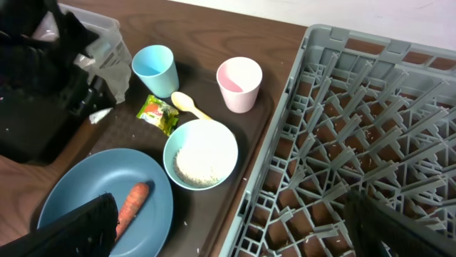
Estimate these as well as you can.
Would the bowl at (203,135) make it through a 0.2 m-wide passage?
yep
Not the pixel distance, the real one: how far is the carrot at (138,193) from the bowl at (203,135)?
around 0.141 m
